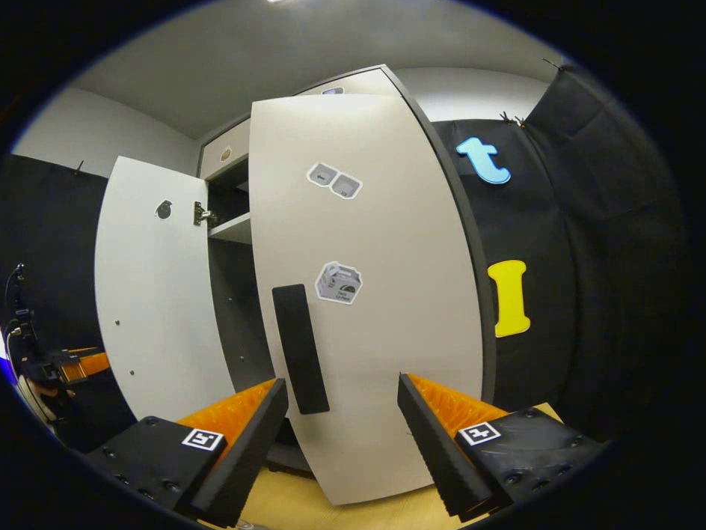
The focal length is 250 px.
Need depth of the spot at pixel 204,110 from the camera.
Looks like 119.6 centimetres.

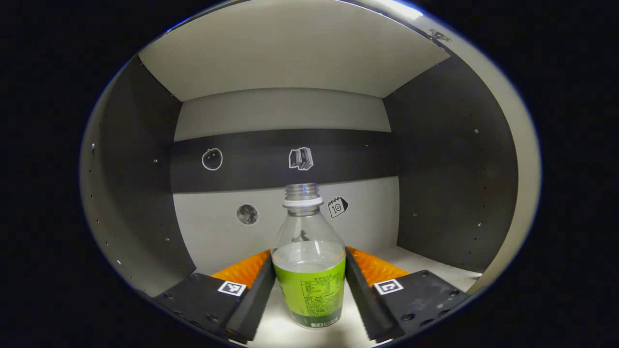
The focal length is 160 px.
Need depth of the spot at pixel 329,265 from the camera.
Looks like 9.3 centimetres.

